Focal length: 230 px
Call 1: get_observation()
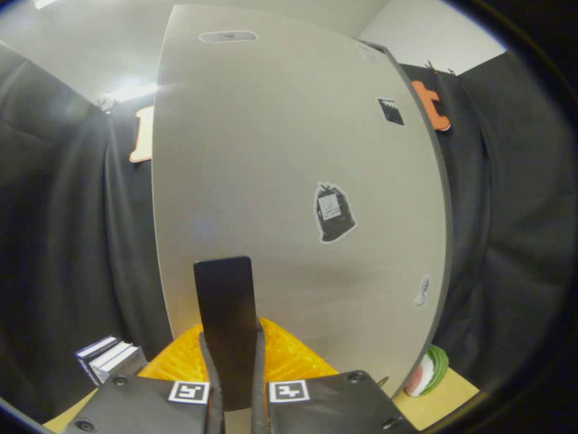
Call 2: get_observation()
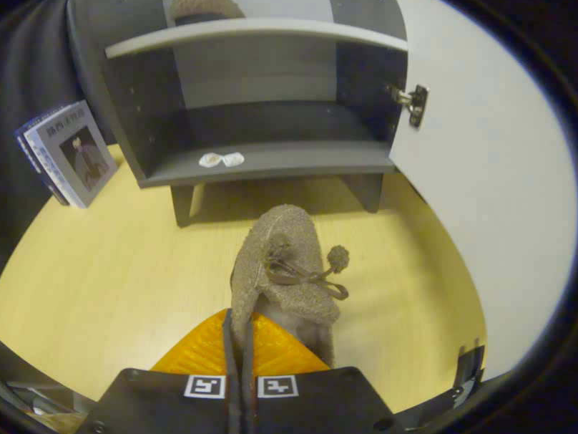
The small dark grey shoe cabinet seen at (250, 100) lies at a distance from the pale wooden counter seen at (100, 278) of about 53.4 centimeters.
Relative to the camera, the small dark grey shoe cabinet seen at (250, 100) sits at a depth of 48.9 centimeters.
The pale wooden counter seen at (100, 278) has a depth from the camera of 27.5 centimeters.
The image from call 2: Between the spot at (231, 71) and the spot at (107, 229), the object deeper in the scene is the spot at (231, 71).
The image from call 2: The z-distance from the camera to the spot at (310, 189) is 44.8 centimeters.
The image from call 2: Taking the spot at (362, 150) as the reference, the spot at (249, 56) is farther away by 8.7 centimeters.
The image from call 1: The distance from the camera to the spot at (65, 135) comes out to 52.4 centimeters.
